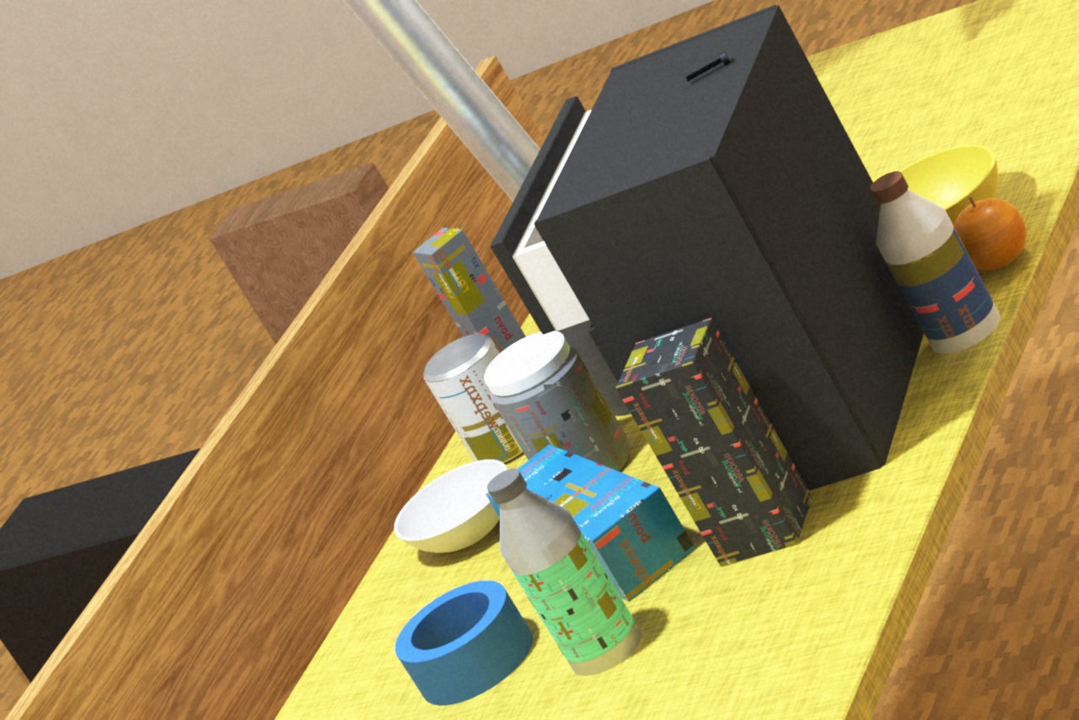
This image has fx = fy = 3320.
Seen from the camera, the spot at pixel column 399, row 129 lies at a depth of 22.2 feet.
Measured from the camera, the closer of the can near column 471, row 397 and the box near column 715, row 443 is the box.
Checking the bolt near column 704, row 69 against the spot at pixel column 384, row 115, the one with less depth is the bolt near column 704, row 69.
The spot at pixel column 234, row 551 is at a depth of 10.6 feet.
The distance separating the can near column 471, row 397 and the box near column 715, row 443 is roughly 1.5 feet.
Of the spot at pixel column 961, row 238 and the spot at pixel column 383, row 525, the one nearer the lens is the spot at pixel column 961, row 238.
